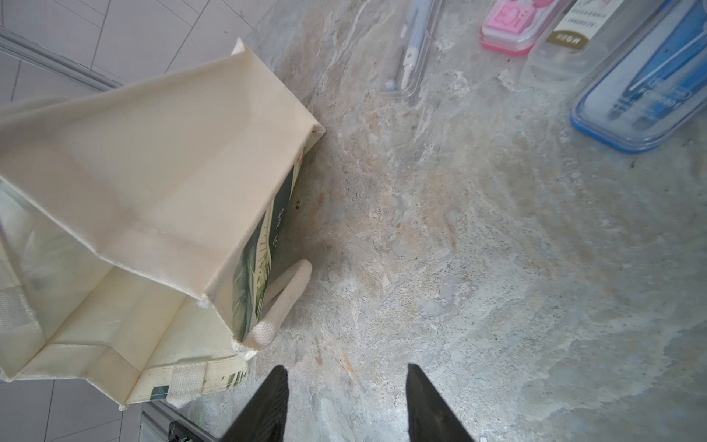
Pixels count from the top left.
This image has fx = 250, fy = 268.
Between pixel (281, 428) and pixel (134, 95), the lens is nearest to pixel (281, 428).
Between pixel (281, 99) and pixel (268, 424), the lens is nearest to pixel (268, 424).
Between pixel (362, 115) and pixel (90, 186), the lens is nearest to pixel (90, 186).
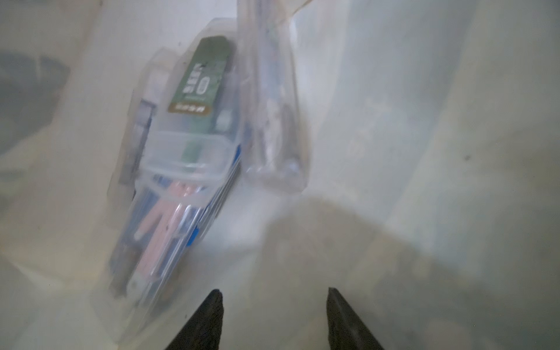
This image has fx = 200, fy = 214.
Between pixel (325, 293) and pixel (456, 170), the lens is nearest to pixel (456, 170).
